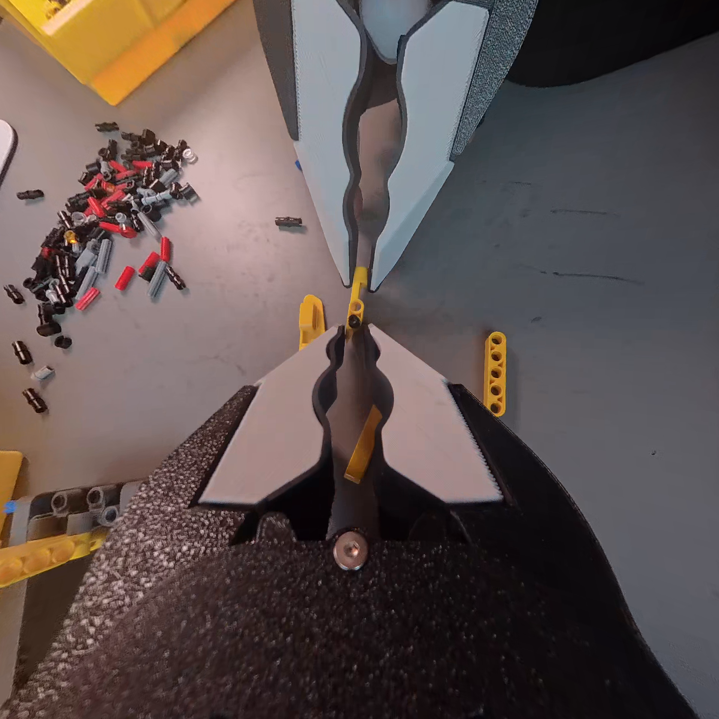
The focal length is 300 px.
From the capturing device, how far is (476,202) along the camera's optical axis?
171mm

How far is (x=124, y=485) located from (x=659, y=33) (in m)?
0.35

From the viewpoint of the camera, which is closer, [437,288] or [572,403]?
[572,403]

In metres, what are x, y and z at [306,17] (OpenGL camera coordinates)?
(-0.018, 0.116, -0.102)

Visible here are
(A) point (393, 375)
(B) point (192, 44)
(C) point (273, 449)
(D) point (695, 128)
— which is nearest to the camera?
(C) point (273, 449)

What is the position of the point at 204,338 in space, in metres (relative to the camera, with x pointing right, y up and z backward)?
(-0.089, 0.012, -0.174)

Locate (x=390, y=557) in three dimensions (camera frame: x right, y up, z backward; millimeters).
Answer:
(5, -34, -51)

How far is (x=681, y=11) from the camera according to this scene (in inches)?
6.45

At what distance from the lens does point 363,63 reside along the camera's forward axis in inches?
4.17

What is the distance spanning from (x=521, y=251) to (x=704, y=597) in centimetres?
16.1

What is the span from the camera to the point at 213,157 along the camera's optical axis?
20.8 centimetres

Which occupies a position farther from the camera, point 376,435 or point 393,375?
point 376,435

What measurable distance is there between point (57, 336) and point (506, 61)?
0.874 ft

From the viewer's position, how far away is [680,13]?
0.16 metres

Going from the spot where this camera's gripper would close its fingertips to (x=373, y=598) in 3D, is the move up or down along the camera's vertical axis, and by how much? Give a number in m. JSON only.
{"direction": "down", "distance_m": 0.051}

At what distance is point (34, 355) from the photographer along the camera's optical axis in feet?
0.61

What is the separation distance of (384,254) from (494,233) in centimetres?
6.9

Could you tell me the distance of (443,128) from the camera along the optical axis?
11.2 centimetres

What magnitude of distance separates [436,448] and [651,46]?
0.27 m

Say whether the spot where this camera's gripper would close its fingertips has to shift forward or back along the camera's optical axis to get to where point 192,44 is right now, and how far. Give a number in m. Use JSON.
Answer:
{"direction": "forward", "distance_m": 0.088}

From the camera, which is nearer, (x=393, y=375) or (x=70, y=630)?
(x=70, y=630)

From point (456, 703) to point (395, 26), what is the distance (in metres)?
0.19

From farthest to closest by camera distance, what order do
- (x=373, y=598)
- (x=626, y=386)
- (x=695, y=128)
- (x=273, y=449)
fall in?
(x=695, y=128)
(x=626, y=386)
(x=273, y=449)
(x=373, y=598)

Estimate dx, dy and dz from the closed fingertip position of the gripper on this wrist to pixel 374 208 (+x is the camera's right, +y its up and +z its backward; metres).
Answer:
(0.009, 0.075, -0.027)

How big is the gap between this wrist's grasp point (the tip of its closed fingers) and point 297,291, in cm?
4.8

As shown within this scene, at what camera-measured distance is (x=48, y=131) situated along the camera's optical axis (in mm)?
239

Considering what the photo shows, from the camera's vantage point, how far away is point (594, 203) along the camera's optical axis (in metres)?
0.16
